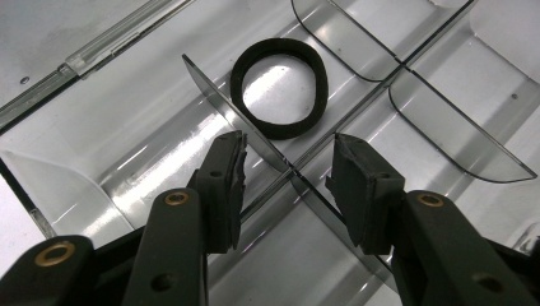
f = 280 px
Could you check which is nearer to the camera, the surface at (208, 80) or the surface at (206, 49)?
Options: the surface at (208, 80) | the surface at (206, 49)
the surface at (208, 80)
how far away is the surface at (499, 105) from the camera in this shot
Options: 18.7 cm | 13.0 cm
13.0 cm
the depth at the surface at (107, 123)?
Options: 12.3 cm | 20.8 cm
12.3 cm
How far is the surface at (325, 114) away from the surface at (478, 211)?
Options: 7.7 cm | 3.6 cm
7.7 cm
